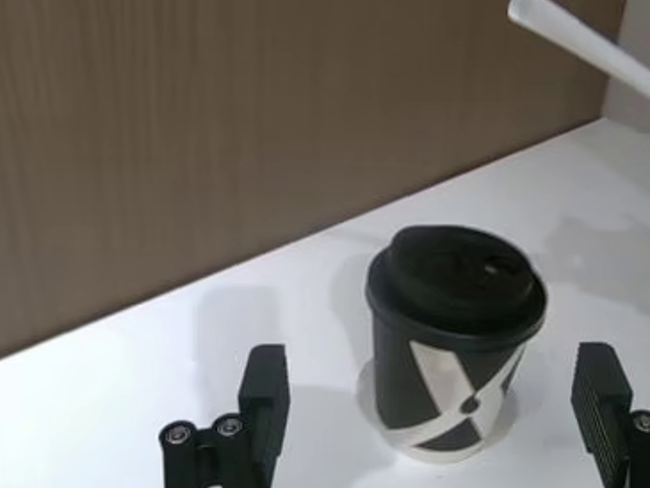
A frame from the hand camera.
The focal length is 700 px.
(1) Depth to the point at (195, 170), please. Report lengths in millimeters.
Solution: approximately 456mm
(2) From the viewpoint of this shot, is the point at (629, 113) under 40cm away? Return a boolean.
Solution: false
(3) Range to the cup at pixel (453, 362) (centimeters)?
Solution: approximately 31.7cm
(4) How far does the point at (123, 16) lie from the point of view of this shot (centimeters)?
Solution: approximately 38.2cm
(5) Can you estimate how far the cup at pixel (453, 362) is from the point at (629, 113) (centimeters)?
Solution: approximately 57.5cm
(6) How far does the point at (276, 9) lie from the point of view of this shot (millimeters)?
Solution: approximately 443mm
